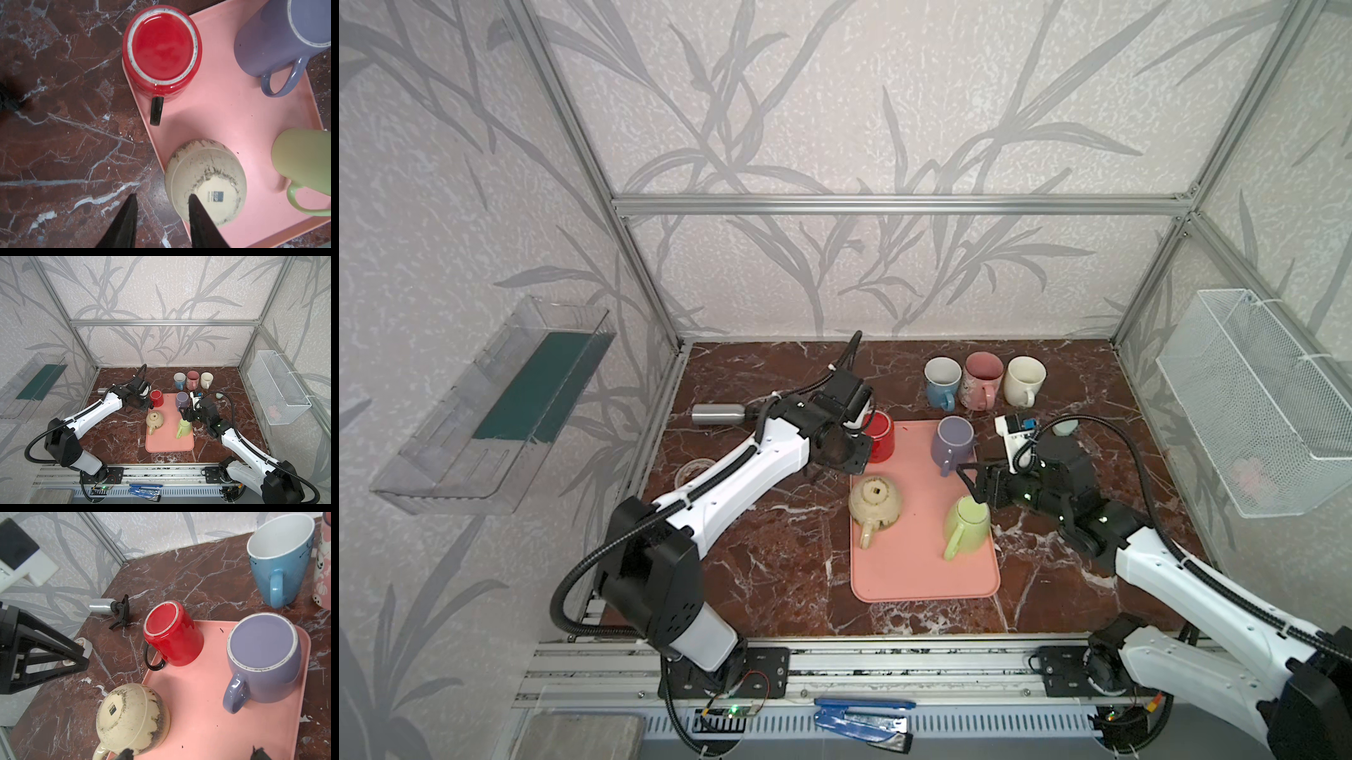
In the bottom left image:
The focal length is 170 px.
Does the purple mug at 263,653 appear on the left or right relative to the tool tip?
Right.

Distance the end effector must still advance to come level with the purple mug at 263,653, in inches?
Approximately 4.1 inches.

